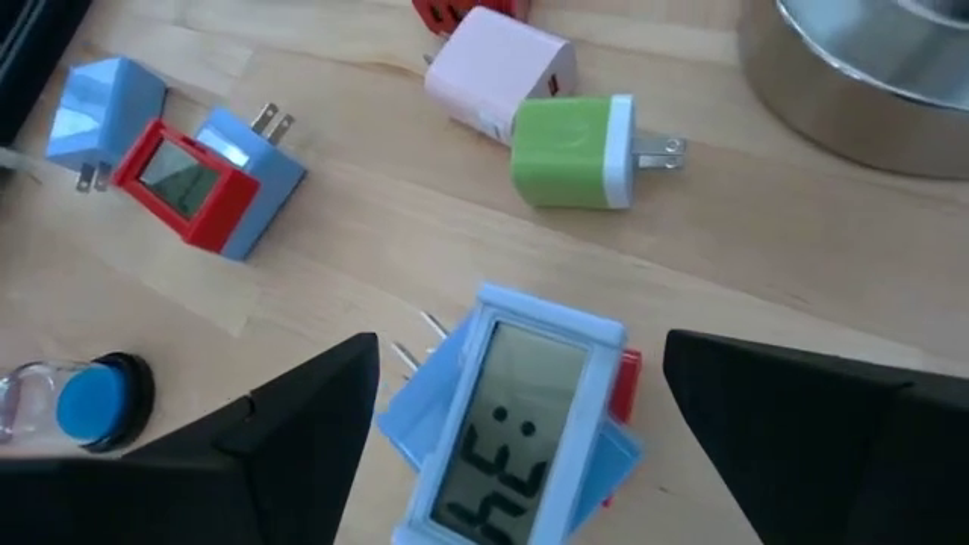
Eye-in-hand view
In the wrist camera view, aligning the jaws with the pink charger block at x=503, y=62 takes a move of 0.3cm left and 6.5cm up.
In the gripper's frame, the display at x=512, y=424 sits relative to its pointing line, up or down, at 1.4cm down.
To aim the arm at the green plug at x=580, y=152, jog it 2.0cm right and 3.6cm up.
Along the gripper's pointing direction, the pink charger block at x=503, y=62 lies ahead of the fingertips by 10.1cm.
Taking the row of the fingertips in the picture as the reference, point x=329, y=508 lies below it.
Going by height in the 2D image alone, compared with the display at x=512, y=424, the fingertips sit higher.
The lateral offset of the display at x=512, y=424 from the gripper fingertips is 0.4cm left.
